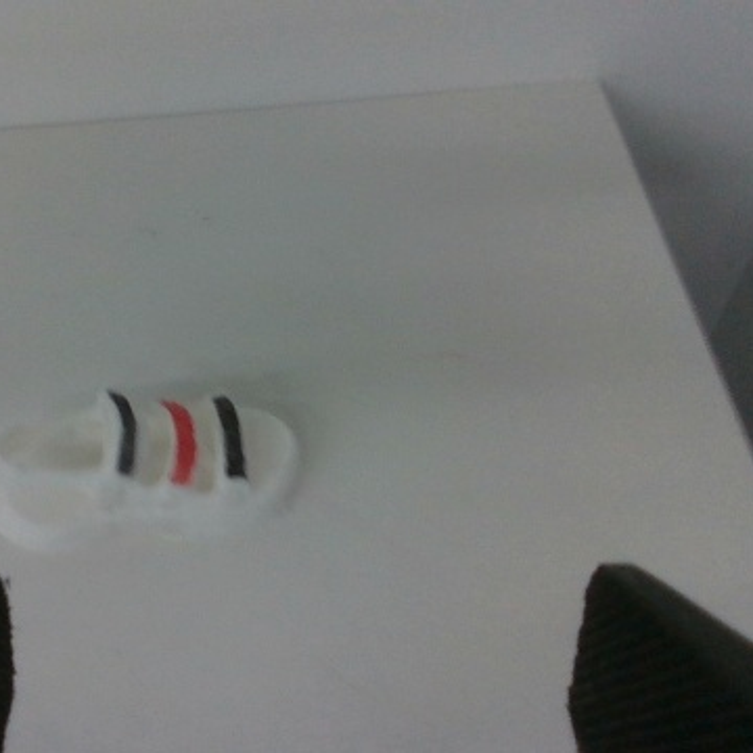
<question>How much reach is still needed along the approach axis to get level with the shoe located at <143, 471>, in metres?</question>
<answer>0.261 m.</answer>
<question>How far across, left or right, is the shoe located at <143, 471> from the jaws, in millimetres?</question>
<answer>50 mm left.</answer>
